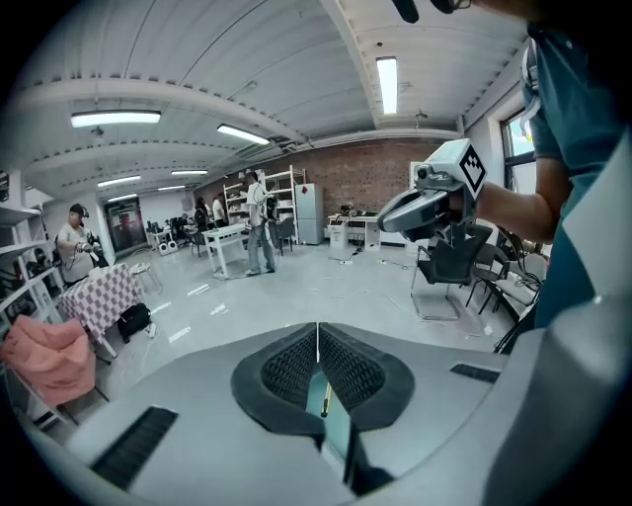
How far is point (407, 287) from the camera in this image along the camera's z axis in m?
3.046

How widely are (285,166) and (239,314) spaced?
6.972m

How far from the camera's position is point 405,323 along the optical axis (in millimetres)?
2087

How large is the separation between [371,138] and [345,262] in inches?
186.95

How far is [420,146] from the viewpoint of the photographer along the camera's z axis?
433.4cm

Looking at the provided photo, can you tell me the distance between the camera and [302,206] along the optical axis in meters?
6.095

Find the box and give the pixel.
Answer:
(336, 428)

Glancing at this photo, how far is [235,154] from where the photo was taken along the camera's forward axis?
631.5cm

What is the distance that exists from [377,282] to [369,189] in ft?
13.402

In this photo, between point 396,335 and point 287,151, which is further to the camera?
point 287,151

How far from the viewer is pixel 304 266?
439.3cm

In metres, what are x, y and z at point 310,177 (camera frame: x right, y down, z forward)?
(-0.371, -3.394, 6.574)

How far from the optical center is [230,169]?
8007 millimetres

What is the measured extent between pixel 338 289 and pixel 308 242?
145.49 inches

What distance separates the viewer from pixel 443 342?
1.591m

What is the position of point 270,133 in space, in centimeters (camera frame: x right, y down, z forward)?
(-193.1, -463.7, 493.7)

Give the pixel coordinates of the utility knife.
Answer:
(325,400)

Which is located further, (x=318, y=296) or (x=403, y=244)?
(x=403, y=244)

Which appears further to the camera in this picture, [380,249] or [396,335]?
[380,249]
